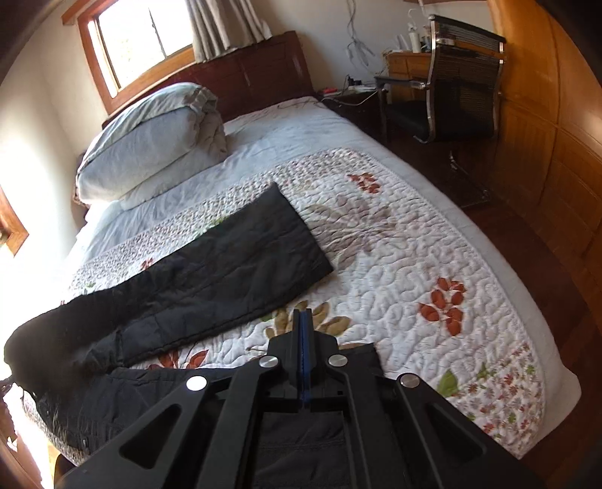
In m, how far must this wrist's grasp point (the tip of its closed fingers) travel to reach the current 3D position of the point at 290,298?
0.170

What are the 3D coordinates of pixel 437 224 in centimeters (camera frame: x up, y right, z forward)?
(4.8, 21.0, 30.8)

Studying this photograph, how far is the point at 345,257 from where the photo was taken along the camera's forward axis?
32.1cm

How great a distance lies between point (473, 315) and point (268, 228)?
1.100 ft

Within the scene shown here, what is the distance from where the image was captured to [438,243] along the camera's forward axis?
28.5cm

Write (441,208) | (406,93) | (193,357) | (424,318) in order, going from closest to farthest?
(424,318)
(193,357)
(441,208)
(406,93)

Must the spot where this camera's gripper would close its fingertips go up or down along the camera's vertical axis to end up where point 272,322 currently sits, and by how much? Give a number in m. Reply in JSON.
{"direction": "down", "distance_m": 0.049}

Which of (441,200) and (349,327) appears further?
(441,200)

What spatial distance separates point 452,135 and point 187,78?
183.4 cm

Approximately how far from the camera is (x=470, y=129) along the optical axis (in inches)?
28.98

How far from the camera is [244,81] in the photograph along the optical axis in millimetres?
1354

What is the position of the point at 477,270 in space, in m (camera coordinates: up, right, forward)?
(-0.019, 0.232, 0.238)

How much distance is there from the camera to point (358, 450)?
40 mm

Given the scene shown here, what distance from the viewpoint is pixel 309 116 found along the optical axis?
94.2 centimetres

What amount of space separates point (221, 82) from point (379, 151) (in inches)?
61.02

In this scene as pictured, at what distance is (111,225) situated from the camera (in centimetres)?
85.9

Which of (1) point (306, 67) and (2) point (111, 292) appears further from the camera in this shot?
(1) point (306, 67)

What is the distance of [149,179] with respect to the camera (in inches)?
33.44

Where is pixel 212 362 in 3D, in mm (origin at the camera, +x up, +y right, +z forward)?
(-142, -118, 269)

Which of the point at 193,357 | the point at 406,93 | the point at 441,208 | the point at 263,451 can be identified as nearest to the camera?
the point at 263,451

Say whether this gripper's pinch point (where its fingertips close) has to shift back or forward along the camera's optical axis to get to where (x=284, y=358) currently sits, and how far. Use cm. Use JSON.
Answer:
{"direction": "back", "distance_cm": 4.6}

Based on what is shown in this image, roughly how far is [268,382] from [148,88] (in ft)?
7.395

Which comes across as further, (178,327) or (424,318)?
(178,327)

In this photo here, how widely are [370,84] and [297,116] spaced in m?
1.055

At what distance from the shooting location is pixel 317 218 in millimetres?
400

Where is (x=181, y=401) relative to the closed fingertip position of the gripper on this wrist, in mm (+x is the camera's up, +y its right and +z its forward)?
(-6, -36, -78)

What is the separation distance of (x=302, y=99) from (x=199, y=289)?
1529mm
